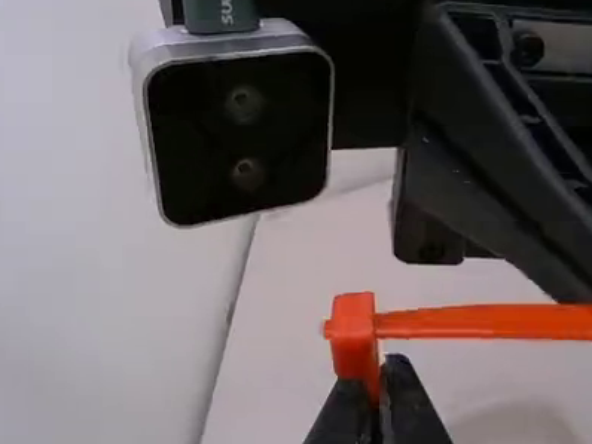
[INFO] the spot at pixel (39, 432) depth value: 50.9 centimetres
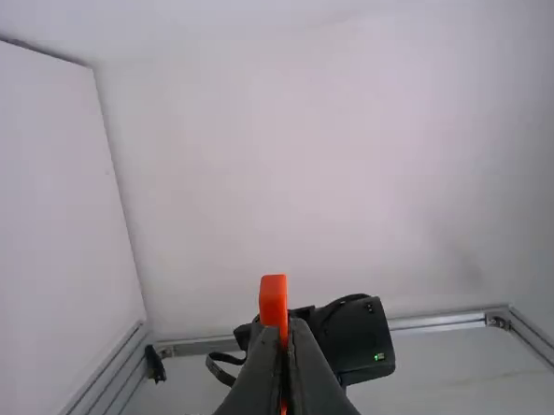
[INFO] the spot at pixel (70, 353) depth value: 71.6 centimetres
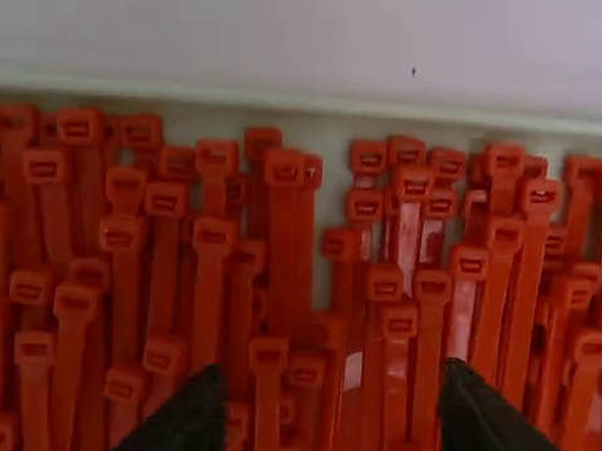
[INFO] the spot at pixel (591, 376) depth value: 12.8 centimetres
